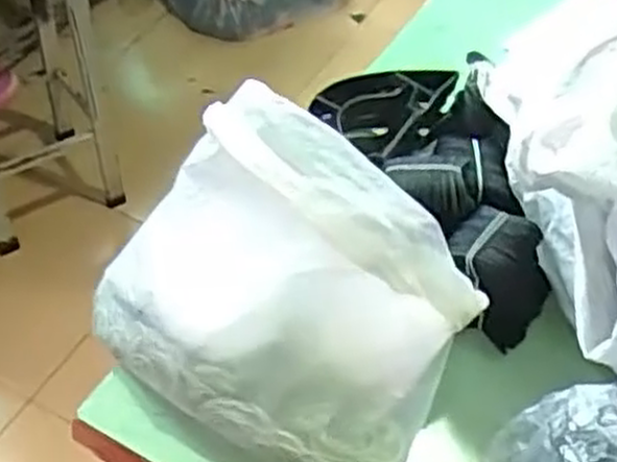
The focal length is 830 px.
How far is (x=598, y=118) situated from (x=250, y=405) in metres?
0.390

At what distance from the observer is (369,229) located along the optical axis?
2.316 feet

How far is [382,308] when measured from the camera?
0.723 metres

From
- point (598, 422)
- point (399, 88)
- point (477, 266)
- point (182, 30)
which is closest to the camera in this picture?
point (598, 422)

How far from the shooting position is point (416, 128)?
3.351 ft

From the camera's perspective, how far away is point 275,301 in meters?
0.738

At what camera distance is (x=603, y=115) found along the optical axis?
2.307 feet

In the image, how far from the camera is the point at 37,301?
5.746 ft

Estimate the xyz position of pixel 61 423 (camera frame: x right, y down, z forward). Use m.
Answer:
(-0.467, 0.365, 1.530)

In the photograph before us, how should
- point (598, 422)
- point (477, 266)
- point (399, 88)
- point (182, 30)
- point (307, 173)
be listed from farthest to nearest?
point (182, 30) > point (399, 88) > point (477, 266) > point (307, 173) > point (598, 422)

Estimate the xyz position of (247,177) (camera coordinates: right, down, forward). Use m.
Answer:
(-0.056, -0.048, 0.763)

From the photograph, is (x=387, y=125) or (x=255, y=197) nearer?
(x=255, y=197)

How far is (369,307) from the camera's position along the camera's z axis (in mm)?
724

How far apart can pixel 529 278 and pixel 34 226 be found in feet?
4.091

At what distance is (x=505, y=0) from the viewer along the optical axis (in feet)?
4.444

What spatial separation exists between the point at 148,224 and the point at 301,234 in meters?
0.187

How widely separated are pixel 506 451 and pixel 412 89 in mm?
459

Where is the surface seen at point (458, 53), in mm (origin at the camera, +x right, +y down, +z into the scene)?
(250, -293, 1414)

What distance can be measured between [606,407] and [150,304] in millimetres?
422

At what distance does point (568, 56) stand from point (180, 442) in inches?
20.88

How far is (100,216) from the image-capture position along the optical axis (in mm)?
1846

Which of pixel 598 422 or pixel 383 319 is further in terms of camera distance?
pixel 383 319

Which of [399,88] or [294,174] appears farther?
[399,88]
